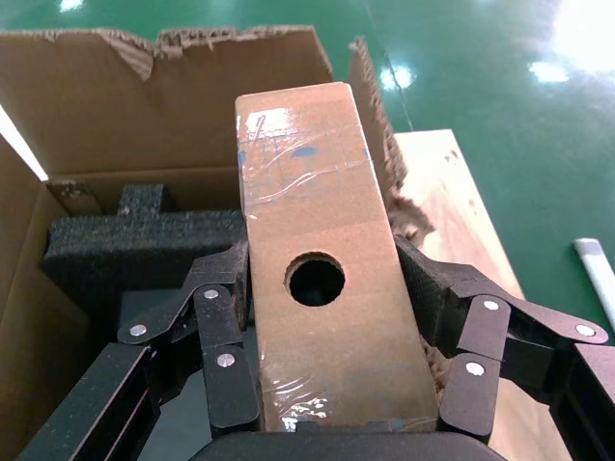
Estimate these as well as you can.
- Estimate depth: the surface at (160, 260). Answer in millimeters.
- It's 405 millimeters away.
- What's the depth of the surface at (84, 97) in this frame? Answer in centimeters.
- It's roughly 34.6 centimeters from the lens.
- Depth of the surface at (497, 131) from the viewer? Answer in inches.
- It's roughly 51.2 inches from the lens.
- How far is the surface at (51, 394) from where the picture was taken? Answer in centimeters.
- Estimated at 39.0 centimeters.
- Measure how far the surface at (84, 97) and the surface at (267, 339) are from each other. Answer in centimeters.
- Approximately 31.4 centimeters.
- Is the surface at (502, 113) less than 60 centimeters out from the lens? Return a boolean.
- false
